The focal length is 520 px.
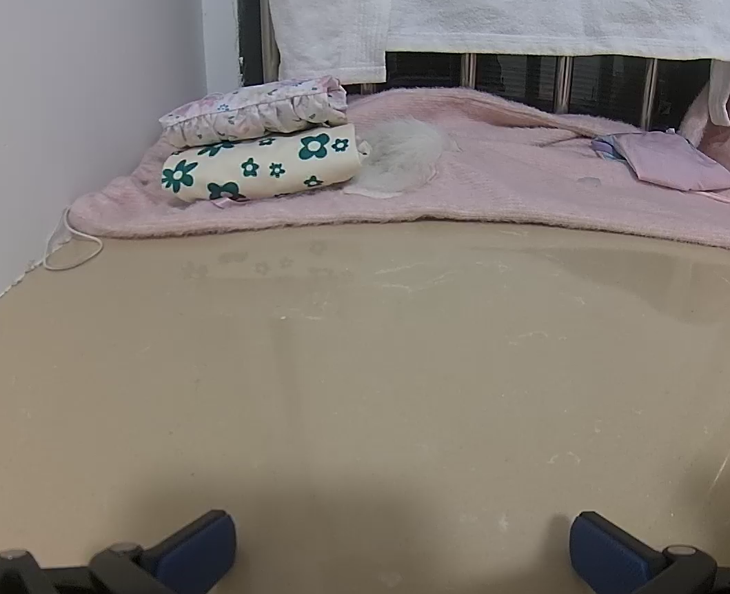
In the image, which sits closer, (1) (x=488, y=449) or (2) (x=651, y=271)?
(1) (x=488, y=449)

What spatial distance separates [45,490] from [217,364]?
0.323 feet

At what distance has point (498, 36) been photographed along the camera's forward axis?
549 mm

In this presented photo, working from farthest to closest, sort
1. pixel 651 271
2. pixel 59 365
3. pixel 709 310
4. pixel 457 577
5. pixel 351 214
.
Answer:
pixel 351 214 → pixel 651 271 → pixel 709 310 → pixel 59 365 → pixel 457 577

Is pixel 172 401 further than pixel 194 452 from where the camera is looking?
Yes

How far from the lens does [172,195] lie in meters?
0.422

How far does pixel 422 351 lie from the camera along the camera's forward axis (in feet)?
0.769

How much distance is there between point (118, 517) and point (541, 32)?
2.074 ft

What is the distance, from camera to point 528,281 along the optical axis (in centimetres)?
29.7

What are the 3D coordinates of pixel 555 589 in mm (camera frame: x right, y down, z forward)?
(55, 83, 124)

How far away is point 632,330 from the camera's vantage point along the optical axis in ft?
0.816

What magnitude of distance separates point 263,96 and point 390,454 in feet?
1.013

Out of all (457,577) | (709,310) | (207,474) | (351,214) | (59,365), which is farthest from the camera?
(351,214)

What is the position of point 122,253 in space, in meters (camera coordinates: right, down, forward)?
(-0.188, -0.041, 0.370)

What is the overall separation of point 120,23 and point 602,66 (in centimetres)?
60.3

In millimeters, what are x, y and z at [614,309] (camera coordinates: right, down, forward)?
(140, 3, 268)

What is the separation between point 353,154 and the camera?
1.262ft

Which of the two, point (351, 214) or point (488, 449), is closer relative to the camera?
point (488, 449)

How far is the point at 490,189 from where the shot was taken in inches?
15.48

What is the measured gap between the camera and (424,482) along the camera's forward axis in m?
0.165

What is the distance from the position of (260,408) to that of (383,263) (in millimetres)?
143

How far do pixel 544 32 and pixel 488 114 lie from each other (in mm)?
130

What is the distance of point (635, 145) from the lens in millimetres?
521
